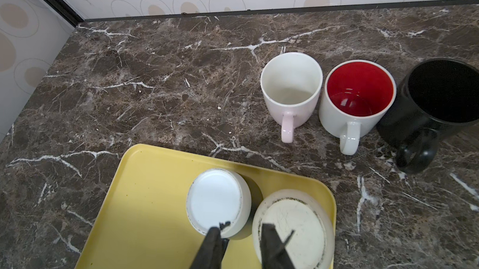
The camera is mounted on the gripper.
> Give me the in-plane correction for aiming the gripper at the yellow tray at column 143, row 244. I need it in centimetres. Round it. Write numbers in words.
Left sixteen centimetres; down twenty-three centimetres.
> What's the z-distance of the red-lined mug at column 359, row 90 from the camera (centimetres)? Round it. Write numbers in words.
Thirty-two centimetres.
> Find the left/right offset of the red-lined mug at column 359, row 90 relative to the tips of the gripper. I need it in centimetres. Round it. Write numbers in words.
Right nineteen centimetres.
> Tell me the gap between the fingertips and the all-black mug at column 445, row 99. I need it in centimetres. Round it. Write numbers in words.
Thirty-three centimetres.
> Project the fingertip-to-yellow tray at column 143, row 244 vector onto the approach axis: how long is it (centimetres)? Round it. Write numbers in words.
Fifteen centimetres.
